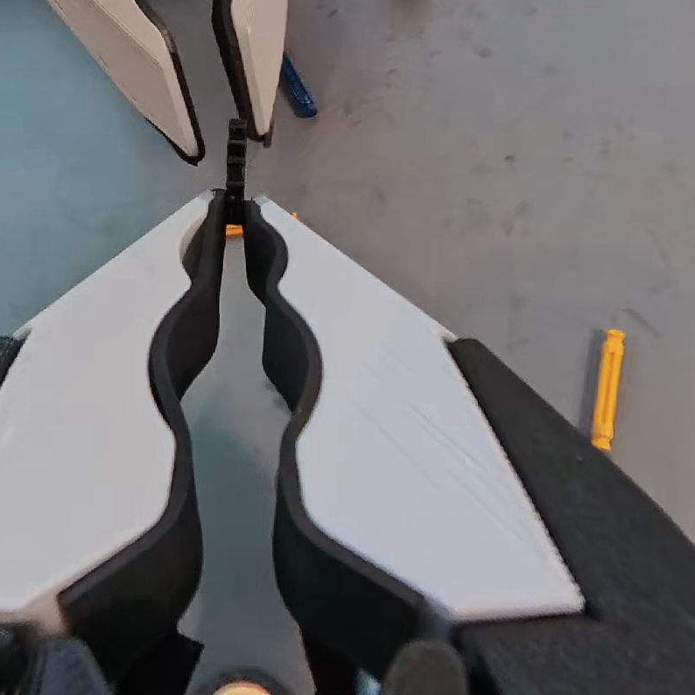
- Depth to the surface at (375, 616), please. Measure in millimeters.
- 72 mm.
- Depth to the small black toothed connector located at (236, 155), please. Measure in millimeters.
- 149 mm.
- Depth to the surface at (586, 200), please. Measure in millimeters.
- 174 mm.
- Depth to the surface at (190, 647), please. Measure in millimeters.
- 161 mm.
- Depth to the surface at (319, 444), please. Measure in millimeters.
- 83 mm.
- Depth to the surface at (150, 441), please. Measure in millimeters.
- 80 mm.
